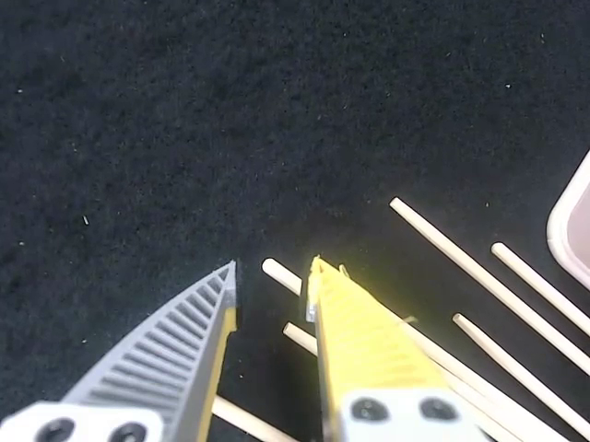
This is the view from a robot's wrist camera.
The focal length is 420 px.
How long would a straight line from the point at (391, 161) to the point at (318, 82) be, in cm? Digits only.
4.8
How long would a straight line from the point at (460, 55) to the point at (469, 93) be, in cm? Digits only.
2.0
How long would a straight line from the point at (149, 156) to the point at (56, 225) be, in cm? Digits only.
4.3
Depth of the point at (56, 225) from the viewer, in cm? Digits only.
15.9
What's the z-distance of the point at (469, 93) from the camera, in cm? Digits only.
19.9
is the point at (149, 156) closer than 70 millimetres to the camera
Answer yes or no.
no
